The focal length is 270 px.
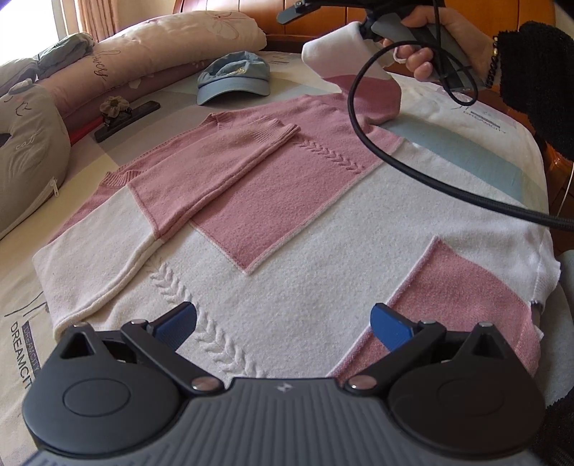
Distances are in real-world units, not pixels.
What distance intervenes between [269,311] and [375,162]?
217mm

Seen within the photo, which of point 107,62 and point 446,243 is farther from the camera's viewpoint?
point 107,62

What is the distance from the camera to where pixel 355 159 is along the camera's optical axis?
0.986 feet

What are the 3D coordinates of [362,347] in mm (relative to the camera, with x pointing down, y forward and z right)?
(71, 166, 53)

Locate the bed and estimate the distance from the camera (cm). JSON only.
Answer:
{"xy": [502, 168], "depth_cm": 30.0}

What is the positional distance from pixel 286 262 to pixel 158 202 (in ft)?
0.54

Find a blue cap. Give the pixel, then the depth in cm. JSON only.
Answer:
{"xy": [233, 77], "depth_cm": 47.3}

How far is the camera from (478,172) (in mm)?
293

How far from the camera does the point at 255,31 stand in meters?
0.70

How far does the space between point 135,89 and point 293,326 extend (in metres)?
0.74

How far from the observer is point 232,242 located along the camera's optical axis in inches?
9.01

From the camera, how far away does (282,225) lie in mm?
238

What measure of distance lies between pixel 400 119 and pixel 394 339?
0.40 meters

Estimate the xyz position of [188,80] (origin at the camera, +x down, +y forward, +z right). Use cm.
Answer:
(-46.1, 62.7, -27.4)

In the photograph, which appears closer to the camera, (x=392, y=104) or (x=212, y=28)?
(x=392, y=104)

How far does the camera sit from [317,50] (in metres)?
0.32

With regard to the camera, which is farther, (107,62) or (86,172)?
(107,62)

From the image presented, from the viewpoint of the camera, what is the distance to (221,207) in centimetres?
26.4

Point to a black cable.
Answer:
(394,157)

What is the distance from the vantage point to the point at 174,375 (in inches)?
2.46
